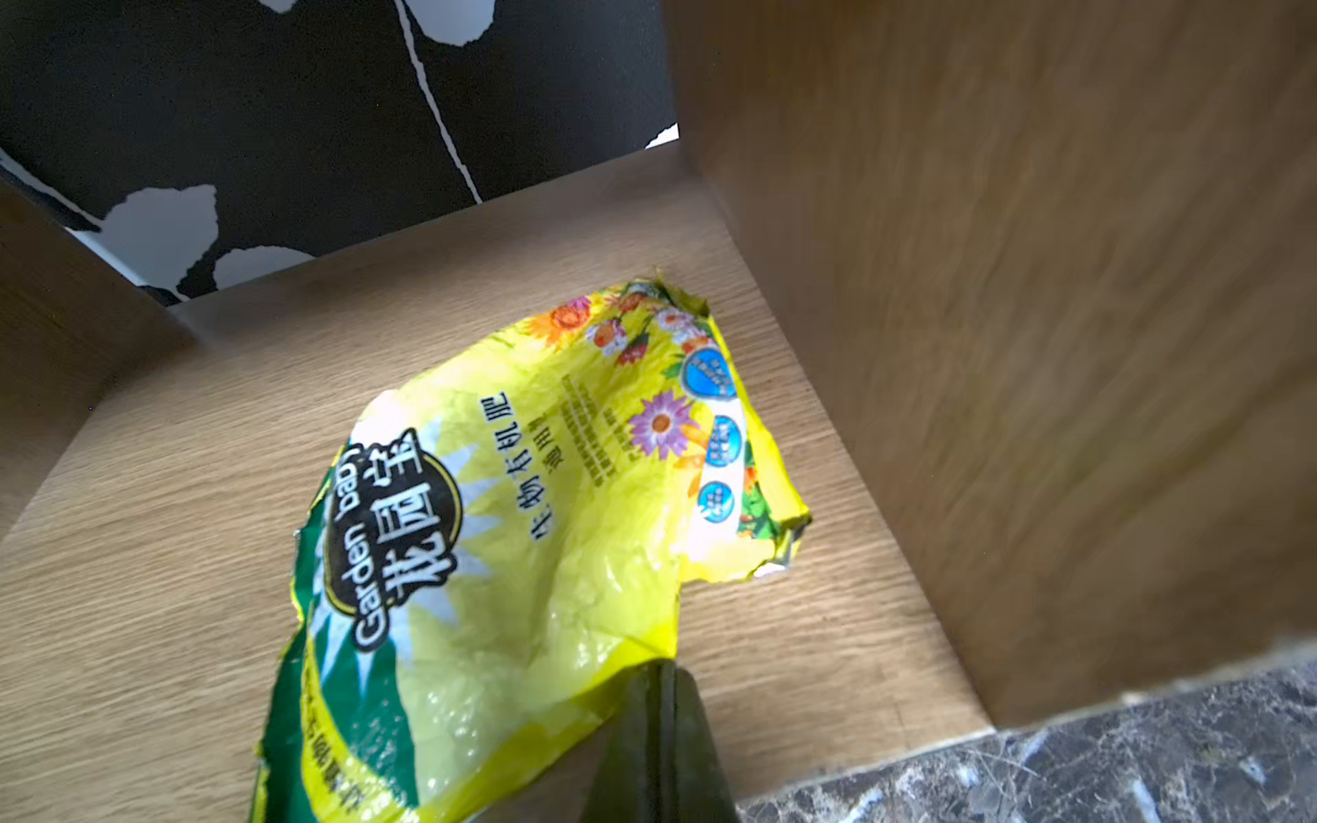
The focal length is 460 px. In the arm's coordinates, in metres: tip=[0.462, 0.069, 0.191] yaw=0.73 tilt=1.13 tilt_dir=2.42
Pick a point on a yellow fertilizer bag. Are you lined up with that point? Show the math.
Yellow fertilizer bag: at (564, 475)
Going straight down, the gripper lands at: (655, 686)
Offset right in the picture ≈ -0.015 m
Offset up in the picture ≈ 0.037 m
Picture right, in the arm's axes = (cos(yaw), sin(yaw)) = (cos(0.73), sin(0.73)) = (0.745, 0.667)
Picture up, in the arm's axes = (-sin(yaw), cos(yaw)) = (-0.667, 0.745)
Move = offset right × picture right + offset up × picture up = -0.015 × (0.745, 0.667) + 0.037 × (-0.667, 0.745) = (-0.036, 0.018) m
Target = tip + move = (0.462, 0.069) + (-0.036, 0.018) = (0.426, 0.087) m
Length of the move = √((-0.036)² + 0.018²) = 0.040 m
Lined up (within 0.02 m)? 0.040 ≥ 0.02, so no
